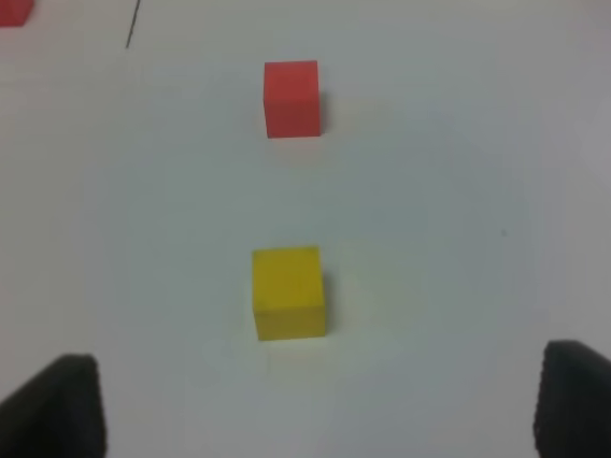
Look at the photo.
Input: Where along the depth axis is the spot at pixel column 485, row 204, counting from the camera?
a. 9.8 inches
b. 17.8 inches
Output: b. 17.8 inches
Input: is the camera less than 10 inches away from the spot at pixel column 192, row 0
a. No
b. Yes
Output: a. No
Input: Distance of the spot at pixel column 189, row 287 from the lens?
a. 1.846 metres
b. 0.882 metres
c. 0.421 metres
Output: c. 0.421 metres
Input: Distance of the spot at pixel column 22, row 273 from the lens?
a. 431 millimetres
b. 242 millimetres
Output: a. 431 millimetres
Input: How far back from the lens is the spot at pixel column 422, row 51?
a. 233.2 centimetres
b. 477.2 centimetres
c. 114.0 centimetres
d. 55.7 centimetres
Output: d. 55.7 centimetres
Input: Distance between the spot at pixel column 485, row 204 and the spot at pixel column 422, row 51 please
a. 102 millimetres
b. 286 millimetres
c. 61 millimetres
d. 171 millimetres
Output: d. 171 millimetres
